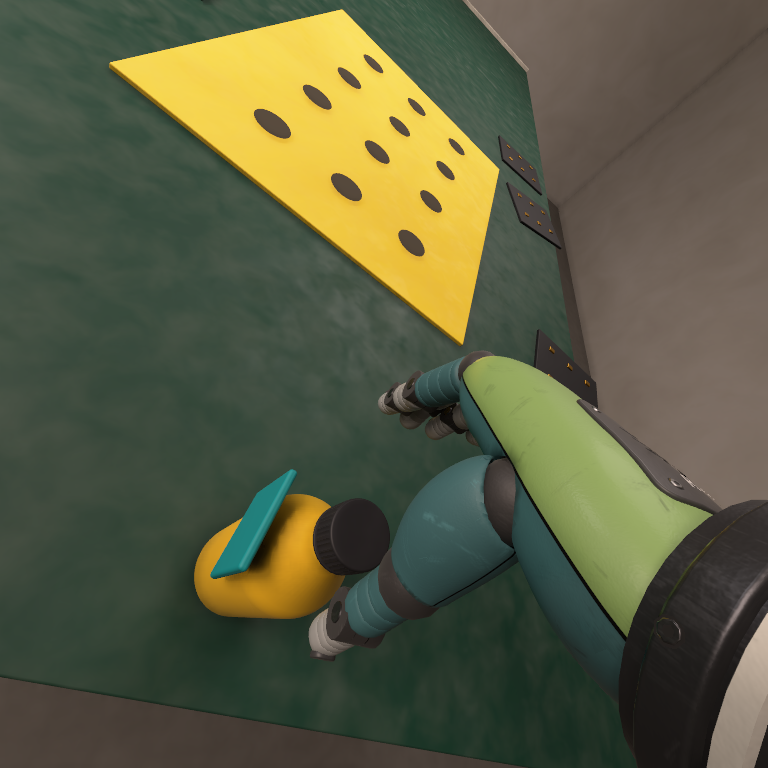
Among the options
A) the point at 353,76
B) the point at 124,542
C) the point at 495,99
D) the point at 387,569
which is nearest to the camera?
the point at 387,569

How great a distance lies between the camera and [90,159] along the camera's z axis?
400 mm

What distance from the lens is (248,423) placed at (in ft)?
1.221

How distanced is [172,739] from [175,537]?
850 millimetres

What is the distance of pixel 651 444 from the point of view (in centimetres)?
224.5

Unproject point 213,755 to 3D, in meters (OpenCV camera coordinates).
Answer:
(-0.371, 0.808, 0.820)

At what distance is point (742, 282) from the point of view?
7.421 feet

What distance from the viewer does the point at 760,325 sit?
2069mm

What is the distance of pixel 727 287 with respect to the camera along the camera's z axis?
2.323m

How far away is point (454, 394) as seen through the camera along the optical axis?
0.501 feet

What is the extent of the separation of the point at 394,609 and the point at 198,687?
0.829ft

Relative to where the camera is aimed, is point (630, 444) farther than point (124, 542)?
No

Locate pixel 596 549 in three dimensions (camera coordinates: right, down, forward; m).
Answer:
(0.038, 0.030, 0.068)

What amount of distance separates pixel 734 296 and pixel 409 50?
92.24 inches

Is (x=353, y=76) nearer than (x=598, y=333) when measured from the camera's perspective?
Yes

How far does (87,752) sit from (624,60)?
5258 mm

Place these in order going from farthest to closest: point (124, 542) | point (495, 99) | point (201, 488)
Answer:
point (495, 99)
point (201, 488)
point (124, 542)

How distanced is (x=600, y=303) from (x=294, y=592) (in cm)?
357.1

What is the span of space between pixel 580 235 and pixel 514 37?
186.6 cm

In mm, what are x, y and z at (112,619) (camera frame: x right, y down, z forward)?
(-186, 161, 258)

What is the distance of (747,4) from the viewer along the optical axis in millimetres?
3010

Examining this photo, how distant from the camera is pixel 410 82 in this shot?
41.56 inches

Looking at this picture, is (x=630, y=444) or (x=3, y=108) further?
(x=3, y=108)
